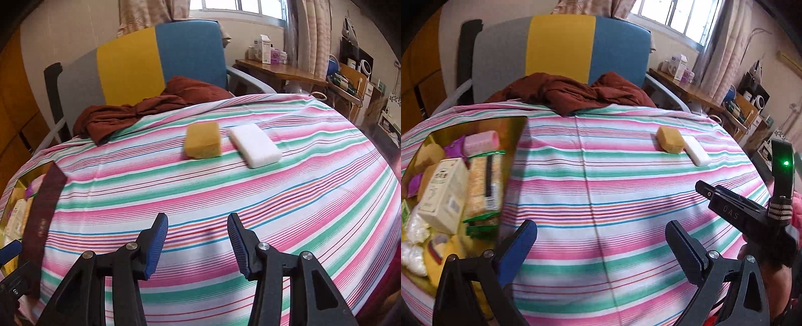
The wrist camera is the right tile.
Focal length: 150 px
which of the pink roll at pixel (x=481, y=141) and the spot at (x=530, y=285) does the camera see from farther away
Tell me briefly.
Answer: The pink roll at pixel (x=481, y=141) is farther.
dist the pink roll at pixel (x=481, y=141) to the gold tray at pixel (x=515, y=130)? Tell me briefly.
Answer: My estimate is 6.5 centimeters.
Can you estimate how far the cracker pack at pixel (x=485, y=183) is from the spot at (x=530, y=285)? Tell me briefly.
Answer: approx 12.8 centimeters
